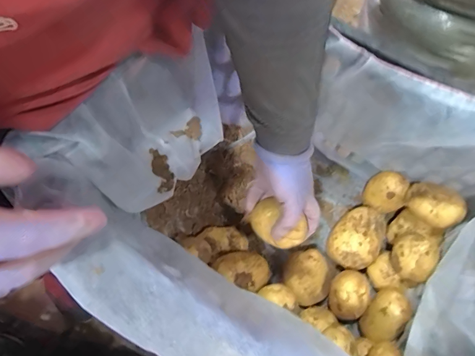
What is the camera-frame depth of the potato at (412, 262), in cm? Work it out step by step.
Opposite edges: (415, 233), (415, 284)
Actual size across the view ≈ 7.1 cm
Size in pixels = 284 - 233 = 51 px
Focal length ≈ 350 px
Depth = focal length * actual size / size in pixels = 350 * 7.1 / 51 = 48.7 cm
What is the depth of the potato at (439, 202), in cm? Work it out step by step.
Opposite edges: (405, 205), (466, 205)
Actual size across the view ≈ 8.7 cm
Size in pixels = 466 - 405 = 61 px
Depth = focal length * actual size / size in pixels = 350 * 8.7 / 61 = 49.9 cm
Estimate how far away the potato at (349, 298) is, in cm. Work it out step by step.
Opposite edges: (349, 269), (349, 320)
Actual size across the view ≈ 7.1 cm
Size in pixels = 320 - 269 = 51 px
Depth = focal length * actual size / size in pixels = 350 * 7.1 / 51 = 48.7 cm
